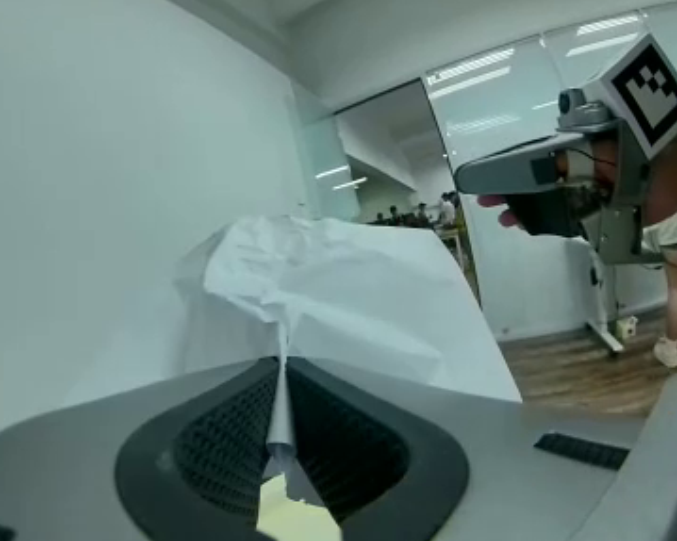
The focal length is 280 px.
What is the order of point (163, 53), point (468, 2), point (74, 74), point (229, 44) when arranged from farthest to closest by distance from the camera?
point (468, 2), point (229, 44), point (163, 53), point (74, 74)

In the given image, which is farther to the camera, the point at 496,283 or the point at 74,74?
the point at 496,283

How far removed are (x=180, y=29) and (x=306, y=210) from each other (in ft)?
4.357

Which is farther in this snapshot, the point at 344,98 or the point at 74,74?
the point at 344,98

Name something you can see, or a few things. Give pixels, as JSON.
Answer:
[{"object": "paper", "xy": [330, 296]}]

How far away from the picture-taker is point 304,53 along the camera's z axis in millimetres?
2257

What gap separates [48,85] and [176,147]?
0.542 m

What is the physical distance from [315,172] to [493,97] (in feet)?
4.942

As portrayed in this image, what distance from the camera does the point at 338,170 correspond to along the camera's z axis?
239.7cm

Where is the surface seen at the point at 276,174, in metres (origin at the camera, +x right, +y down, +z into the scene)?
(-0.361, -0.575, 1.602)

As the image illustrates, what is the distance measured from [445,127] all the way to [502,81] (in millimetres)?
570

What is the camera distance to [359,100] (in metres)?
2.233

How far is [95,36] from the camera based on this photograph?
0.593 metres

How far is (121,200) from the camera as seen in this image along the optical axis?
0.743m

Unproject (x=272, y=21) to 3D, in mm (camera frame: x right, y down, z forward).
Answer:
(-518, -2346, 2028)

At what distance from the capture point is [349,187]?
2541mm

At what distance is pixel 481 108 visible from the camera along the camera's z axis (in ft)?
6.380

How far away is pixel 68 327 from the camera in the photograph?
572 millimetres
